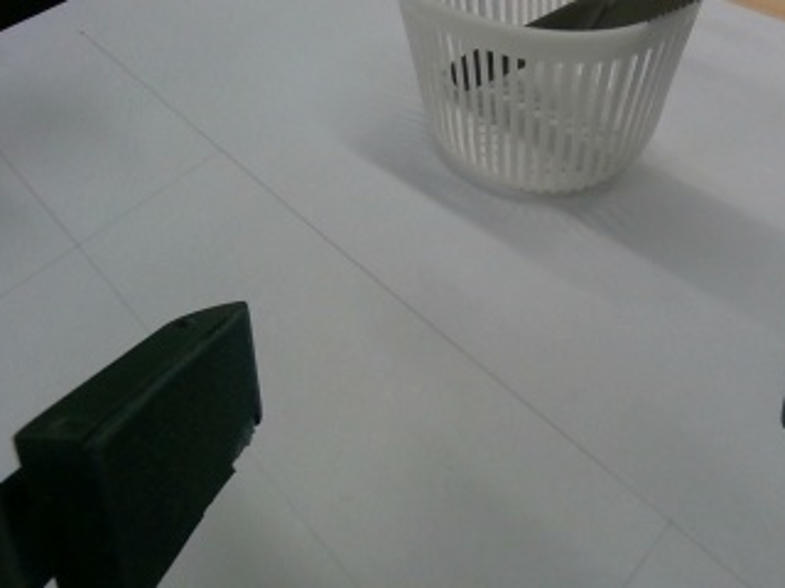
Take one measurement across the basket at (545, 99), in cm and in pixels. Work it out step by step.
True span ≈ 11.4 cm
Edges: (423, 96), (663, 96)
Span in the image = 663 − 423 = 240 px
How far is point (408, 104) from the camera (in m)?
0.324
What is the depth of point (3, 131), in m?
0.341
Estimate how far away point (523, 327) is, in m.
0.239
